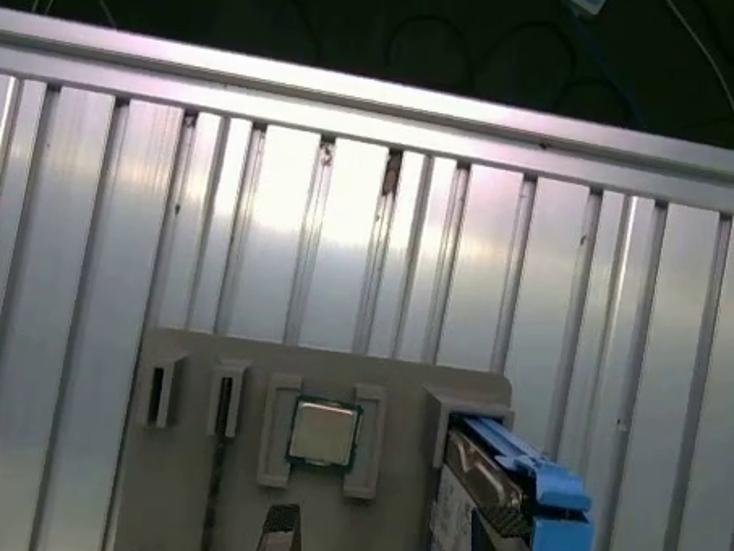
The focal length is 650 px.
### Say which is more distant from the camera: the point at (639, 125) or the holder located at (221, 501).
the point at (639, 125)

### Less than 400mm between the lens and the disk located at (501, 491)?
yes

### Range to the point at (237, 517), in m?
roughly 0.350m

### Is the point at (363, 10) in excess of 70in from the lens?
no

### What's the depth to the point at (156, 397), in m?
roughly 0.333m

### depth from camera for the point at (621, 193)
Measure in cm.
roughly 38.0cm

